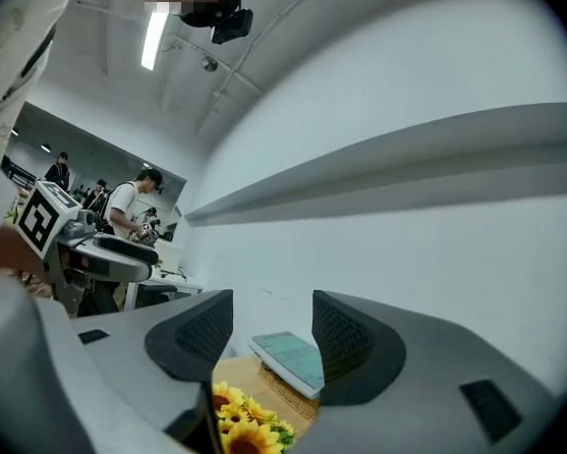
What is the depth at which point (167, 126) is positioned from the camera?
2000 mm

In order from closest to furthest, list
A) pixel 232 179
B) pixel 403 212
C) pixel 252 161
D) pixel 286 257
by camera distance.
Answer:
1. pixel 403 212
2. pixel 286 257
3. pixel 252 161
4. pixel 232 179

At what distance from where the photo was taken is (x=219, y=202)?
3.834 ft

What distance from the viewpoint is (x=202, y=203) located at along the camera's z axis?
1.497 m

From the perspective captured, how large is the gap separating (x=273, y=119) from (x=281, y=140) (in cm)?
35.0

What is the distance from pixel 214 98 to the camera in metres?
1.772

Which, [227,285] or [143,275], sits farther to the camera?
[227,285]

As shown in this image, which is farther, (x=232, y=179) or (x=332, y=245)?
(x=232, y=179)

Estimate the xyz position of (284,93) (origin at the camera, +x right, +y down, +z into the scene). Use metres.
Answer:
(0.025, -1.020, 0.930)

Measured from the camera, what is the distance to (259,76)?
1321 millimetres

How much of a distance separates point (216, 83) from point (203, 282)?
2.565 metres

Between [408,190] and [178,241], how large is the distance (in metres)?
2.892

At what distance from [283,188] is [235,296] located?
659 mm

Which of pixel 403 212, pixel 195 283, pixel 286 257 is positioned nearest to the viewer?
pixel 403 212

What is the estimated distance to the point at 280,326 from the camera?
1.862ft

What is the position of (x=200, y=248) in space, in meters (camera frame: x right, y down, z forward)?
(-0.916, 0.256, 1.561)

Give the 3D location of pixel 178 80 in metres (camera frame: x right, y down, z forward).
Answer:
(-1.534, -2.146, 1.379)

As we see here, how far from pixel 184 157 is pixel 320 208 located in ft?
9.231

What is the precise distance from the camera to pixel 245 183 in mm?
815

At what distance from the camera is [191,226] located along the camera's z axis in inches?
87.05

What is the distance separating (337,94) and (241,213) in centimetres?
90.6

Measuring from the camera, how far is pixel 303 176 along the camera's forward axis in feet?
1.947

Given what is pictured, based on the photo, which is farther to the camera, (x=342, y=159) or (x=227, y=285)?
(x=227, y=285)
